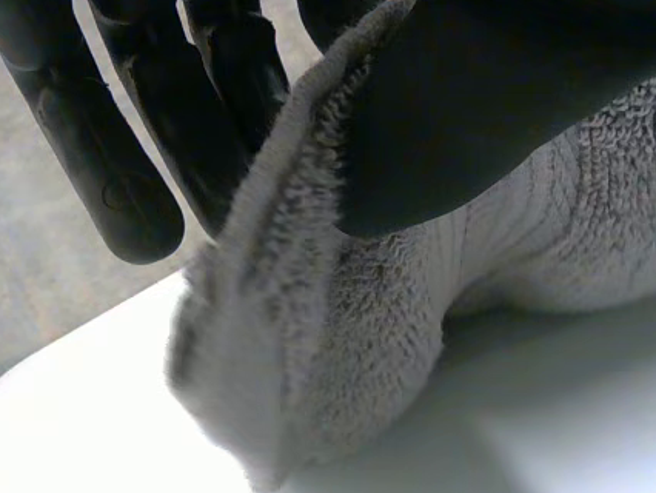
- Could you check which is nearer to the camera, the point at (23,224) or the point at (330,482)?
= point at (330,482)
- The point at (107,311): how much farther than the point at (23,478) in centimetres? Just the number.
= 23.6
- Guess how far the point at (5,466) is from the lens. I need it in centimetres. Just the number.
= 42.2
- Depth estimate for the point at (6,167), please. I need it in centimetres. Just the number.
= 57.8
- How far back from the lens is the point at (8,472) in centimetres? Just the number.
= 41.0
